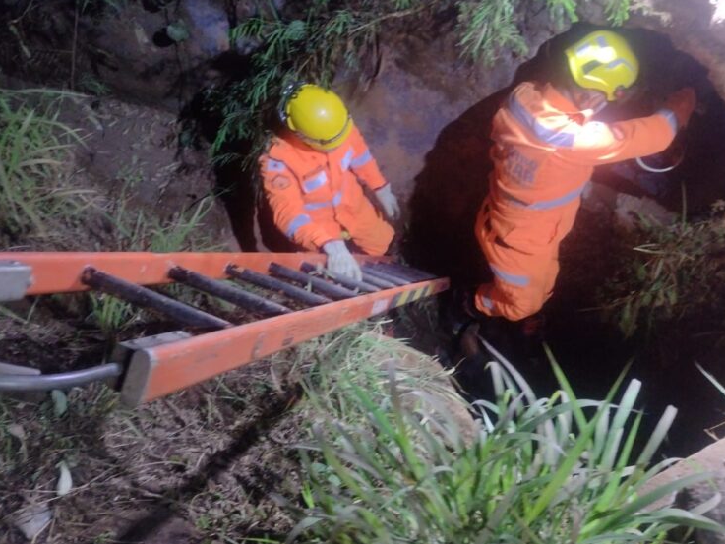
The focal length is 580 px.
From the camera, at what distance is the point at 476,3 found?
280 centimetres

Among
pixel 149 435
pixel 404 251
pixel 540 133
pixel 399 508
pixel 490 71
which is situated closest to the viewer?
pixel 399 508

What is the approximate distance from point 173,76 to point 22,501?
2404 mm

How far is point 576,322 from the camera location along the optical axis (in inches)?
153

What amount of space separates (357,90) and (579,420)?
2.37 metres

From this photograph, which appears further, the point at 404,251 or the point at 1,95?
the point at 404,251

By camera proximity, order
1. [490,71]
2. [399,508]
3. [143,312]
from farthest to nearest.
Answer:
1. [490,71]
2. [143,312]
3. [399,508]

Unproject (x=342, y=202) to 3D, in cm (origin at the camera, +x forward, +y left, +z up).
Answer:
(340, 12, 42)

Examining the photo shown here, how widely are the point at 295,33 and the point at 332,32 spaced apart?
21 centimetres

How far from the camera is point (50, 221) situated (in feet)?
7.89

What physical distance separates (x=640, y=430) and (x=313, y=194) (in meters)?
2.51

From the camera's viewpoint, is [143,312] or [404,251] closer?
[143,312]

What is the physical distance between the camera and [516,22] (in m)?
2.96

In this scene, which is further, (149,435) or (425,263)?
(425,263)

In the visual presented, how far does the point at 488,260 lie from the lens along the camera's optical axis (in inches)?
131

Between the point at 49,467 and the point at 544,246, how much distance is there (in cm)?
255

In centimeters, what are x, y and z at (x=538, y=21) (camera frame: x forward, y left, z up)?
(302, -91, 130)

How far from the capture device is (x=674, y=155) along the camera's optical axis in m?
3.34

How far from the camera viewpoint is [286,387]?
2.13 m

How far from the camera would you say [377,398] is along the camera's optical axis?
7.31ft

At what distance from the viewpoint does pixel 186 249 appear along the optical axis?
114 inches

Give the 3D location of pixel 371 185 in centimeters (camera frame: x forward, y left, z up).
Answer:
(354, -5, 54)

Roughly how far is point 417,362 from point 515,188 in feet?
3.54
